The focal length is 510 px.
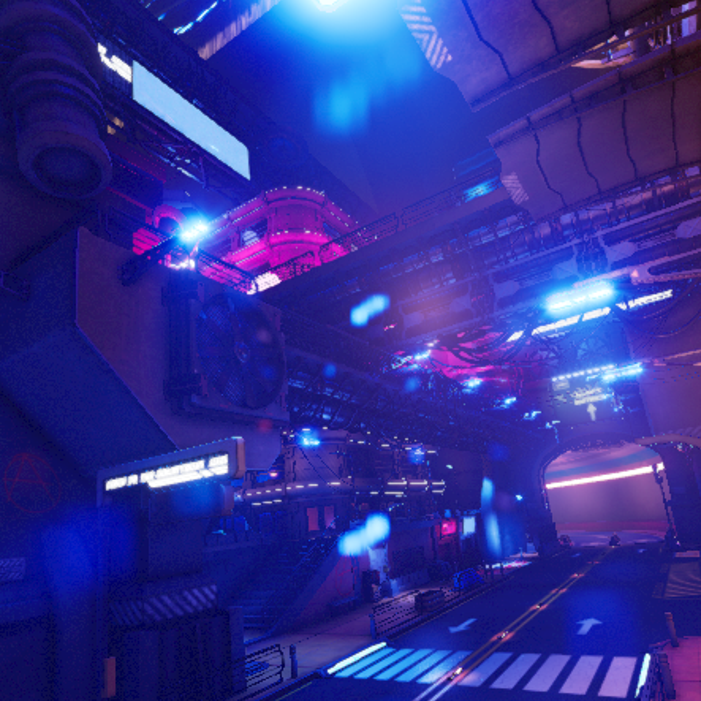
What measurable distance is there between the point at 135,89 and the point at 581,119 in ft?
141

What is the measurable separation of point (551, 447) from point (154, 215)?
4571cm

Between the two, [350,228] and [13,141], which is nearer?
[13,141]

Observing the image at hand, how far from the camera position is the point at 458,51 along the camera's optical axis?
29.7 ft

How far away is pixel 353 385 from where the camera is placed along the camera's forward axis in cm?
2669

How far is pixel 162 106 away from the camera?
4615 centimetres

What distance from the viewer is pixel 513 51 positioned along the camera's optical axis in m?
9.21

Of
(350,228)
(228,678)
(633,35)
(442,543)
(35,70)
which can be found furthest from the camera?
(350,228)

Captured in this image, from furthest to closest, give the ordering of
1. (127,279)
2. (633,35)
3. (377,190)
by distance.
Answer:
(377,190)
(127,279)
(633,35)

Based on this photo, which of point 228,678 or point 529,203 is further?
point 228,678

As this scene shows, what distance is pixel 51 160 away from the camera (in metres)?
17.2

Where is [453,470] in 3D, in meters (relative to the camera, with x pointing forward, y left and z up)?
(58.52, -12.28, -14.49)

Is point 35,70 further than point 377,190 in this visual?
No

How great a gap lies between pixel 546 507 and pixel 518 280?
41.6m

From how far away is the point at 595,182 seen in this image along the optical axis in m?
12.9

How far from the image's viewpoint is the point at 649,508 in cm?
6576

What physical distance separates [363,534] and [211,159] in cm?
3707

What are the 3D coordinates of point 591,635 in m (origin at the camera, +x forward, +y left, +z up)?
(18.63, -9.56, -11.33)

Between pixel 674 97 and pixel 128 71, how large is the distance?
147 ft

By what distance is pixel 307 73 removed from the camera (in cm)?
7770

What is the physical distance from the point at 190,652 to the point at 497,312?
61.9 ft

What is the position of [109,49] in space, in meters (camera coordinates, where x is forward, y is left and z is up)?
(43.04, 18.61, 23.01)

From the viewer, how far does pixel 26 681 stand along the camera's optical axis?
1337 cm
